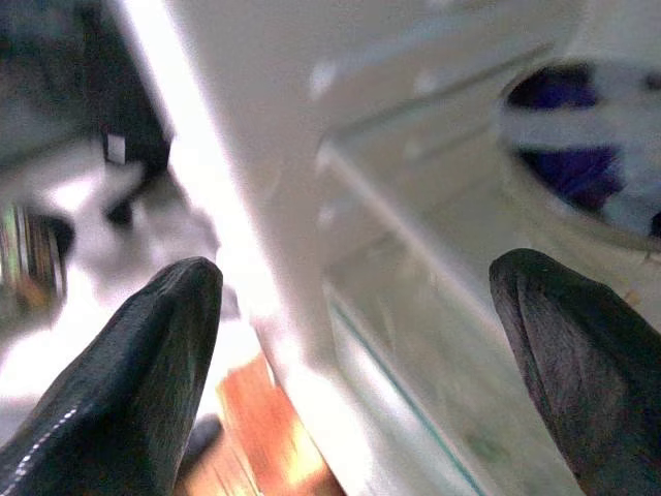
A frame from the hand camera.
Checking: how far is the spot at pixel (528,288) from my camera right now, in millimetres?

about 84mm

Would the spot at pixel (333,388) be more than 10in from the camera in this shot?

yep

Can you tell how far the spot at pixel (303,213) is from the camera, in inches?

about 12.5in

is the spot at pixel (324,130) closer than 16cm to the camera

nope

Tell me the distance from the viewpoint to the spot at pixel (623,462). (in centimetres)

about 6.3cm

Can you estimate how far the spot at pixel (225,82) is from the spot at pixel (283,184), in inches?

about 3.5in

